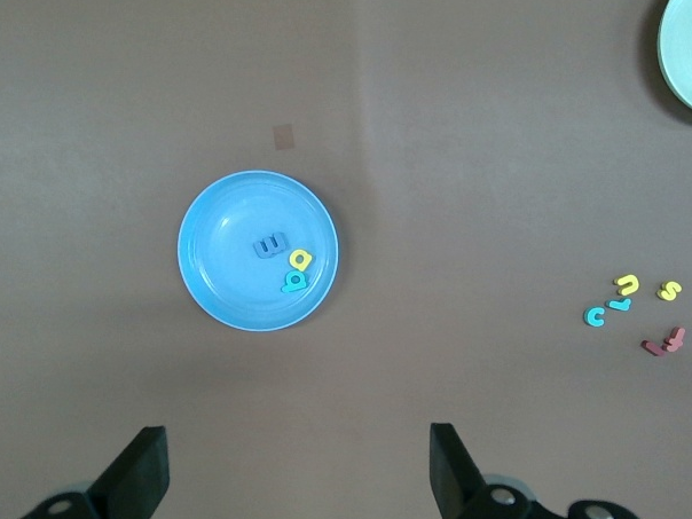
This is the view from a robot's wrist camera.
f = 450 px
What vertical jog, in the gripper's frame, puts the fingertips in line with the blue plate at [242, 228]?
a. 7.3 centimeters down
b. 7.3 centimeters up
b
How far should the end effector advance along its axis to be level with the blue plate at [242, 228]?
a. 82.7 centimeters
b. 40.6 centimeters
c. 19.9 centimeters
b
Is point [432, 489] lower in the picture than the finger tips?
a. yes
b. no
a
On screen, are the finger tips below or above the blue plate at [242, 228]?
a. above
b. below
b
